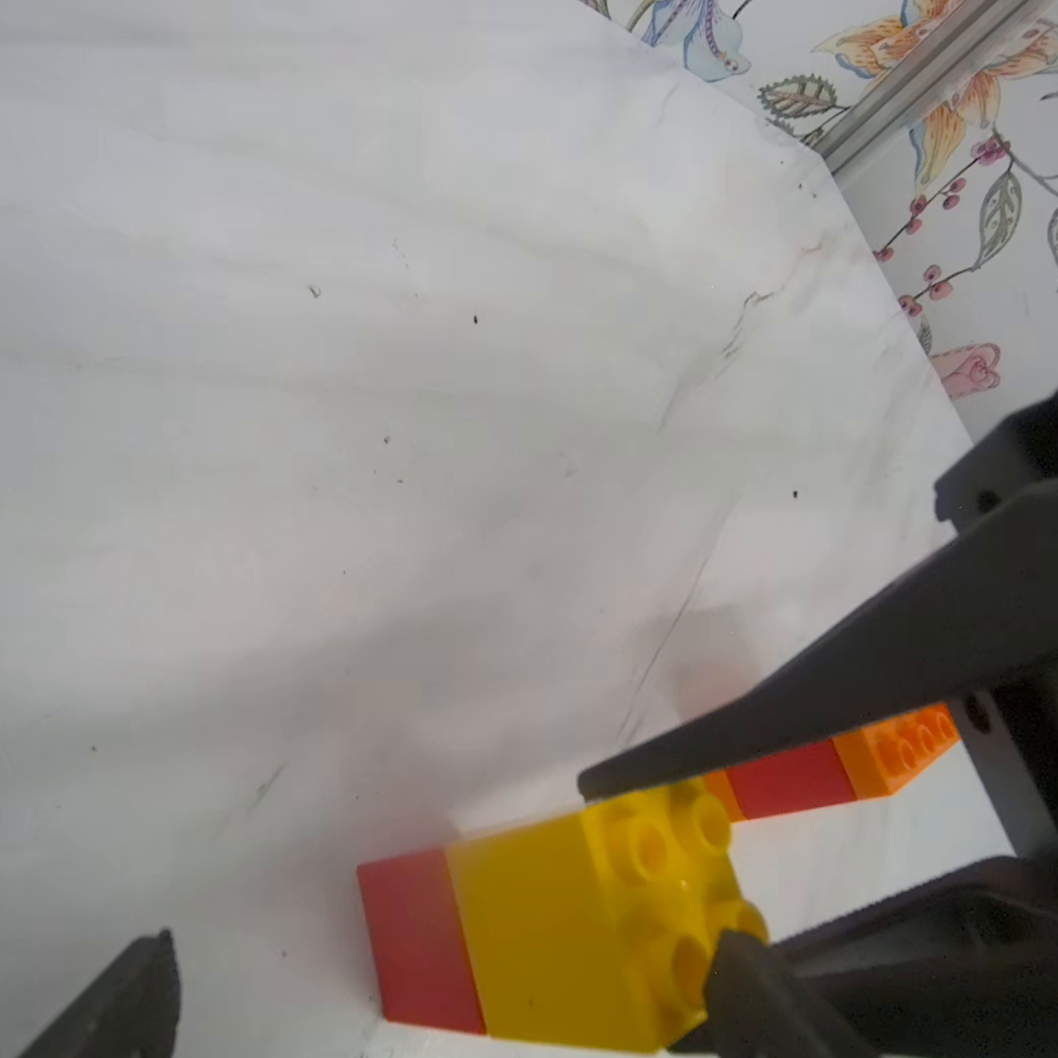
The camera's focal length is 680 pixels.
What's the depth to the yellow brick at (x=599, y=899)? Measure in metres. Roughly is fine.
About 0.10 metres
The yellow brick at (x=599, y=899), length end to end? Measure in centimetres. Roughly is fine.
About 5 centimetres
